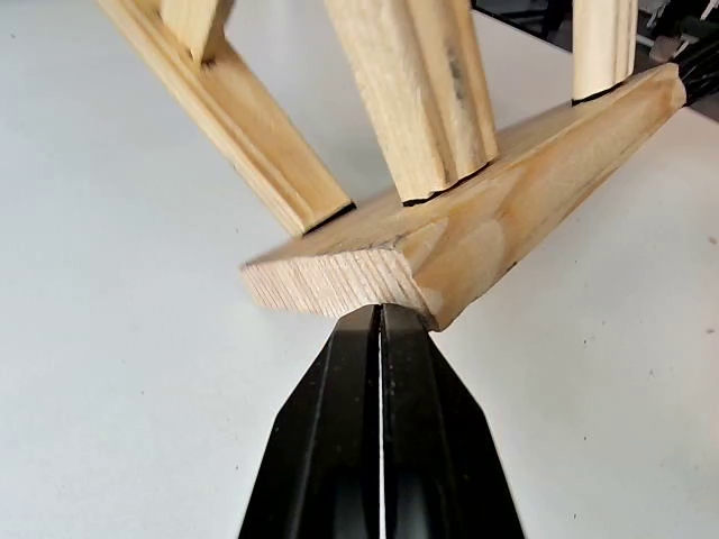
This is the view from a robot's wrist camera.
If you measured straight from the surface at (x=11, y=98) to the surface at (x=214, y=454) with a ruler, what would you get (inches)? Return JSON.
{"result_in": 13.4}
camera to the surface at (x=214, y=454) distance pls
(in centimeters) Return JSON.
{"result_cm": 13.9}
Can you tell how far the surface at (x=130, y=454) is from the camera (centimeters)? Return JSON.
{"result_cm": 13.4}
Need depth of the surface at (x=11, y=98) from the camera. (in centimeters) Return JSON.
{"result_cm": 26.6}
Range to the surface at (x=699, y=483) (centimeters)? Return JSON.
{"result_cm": 16.0}
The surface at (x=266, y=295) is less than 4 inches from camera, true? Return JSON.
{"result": false}
